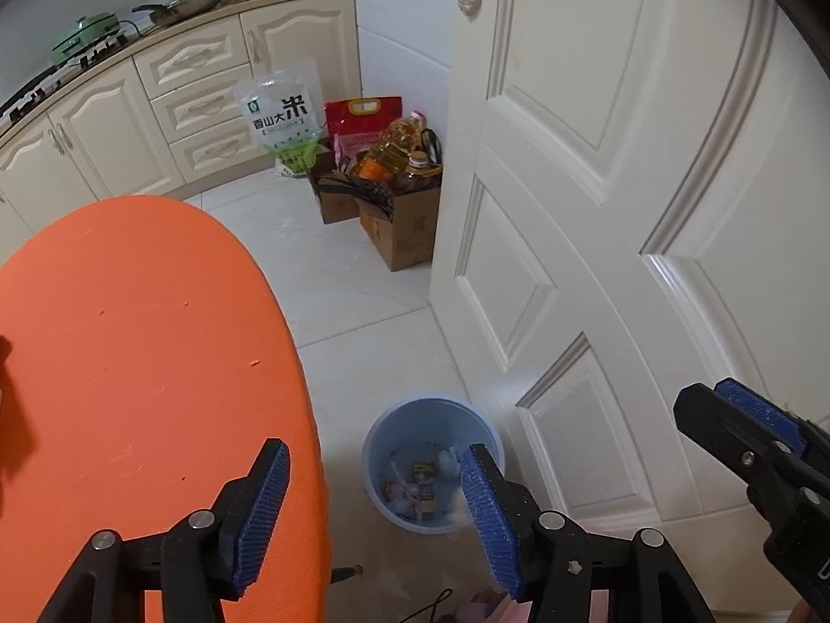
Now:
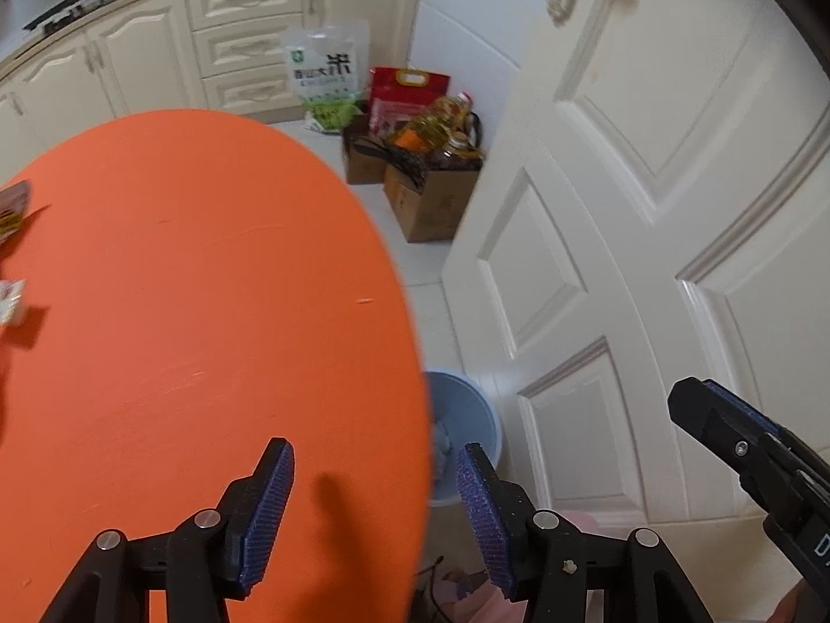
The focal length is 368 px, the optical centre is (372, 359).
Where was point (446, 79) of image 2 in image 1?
[398, 100]
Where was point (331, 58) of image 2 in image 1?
[287, 102]
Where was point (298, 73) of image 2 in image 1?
[257, 123]
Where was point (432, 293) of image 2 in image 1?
[423, 318]
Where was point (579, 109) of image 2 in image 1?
[512, 100]
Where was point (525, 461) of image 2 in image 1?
[536, 474]
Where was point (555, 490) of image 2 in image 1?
[569, 498]
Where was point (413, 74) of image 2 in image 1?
[365, 102]
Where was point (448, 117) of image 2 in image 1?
[404, 139]
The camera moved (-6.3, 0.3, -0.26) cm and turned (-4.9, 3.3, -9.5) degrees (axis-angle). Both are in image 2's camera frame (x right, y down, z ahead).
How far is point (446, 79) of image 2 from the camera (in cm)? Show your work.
In image 1: (398, 100)
Lens distortion: too large to triangulate
Estimated depth ≈ 88.7 cm
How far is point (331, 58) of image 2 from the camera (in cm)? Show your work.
In image 1: (287, 102)
Lens distortion: too large to triangulate
Estimated depth ≈ 99.8 cm
